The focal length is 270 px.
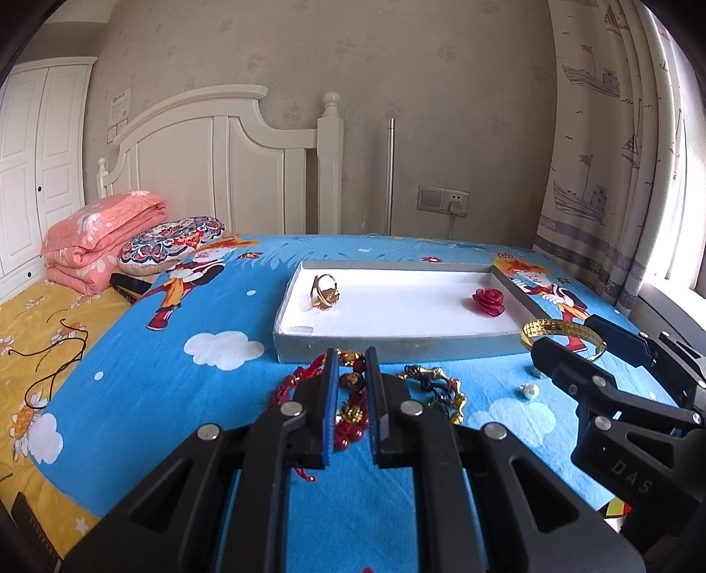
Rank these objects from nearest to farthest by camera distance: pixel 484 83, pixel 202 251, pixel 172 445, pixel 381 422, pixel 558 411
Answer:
pixel 381 422, pixel 172 445, pixel 558 411, pixel 202 251, pixel 484 83

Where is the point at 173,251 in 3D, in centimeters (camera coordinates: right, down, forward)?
(-47.5, -10.3, 60.9)

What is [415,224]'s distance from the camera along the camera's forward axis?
918 mm

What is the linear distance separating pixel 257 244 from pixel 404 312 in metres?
0.335

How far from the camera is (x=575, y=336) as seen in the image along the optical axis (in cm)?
14.2

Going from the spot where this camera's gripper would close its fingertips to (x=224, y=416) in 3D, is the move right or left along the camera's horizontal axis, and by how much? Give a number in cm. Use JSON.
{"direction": "left", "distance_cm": 9.7}

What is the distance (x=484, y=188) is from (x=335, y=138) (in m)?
0.531

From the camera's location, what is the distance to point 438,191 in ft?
2.804

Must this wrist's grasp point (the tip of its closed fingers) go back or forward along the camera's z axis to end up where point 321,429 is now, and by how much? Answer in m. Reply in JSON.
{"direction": "back", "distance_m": 0.062}

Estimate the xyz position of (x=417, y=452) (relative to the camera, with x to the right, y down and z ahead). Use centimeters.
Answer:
(1.7, 4.2, 6.0)

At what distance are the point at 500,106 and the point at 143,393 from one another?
112.1cm

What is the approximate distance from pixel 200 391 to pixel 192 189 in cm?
108.3

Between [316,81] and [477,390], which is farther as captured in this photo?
[316,81]

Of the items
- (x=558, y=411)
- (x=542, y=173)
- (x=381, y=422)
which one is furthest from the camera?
(x=542, y=173)

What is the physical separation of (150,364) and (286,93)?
3.233 ft

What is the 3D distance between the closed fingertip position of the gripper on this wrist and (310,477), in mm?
86

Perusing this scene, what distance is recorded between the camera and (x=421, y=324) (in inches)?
11.66

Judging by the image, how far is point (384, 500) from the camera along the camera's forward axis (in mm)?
126

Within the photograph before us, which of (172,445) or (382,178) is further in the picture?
(382,178)

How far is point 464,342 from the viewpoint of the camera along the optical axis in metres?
0.231

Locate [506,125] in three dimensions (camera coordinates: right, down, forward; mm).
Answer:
(532, -568, 697)

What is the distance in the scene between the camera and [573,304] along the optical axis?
347mm

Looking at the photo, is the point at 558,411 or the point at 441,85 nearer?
the point at 558,411

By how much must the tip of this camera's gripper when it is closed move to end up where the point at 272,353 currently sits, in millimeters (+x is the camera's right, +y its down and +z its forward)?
(-76, 25, 118)

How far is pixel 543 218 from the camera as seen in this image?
609 millimetres

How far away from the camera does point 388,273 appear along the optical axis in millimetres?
379

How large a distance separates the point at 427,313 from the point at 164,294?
0.374m
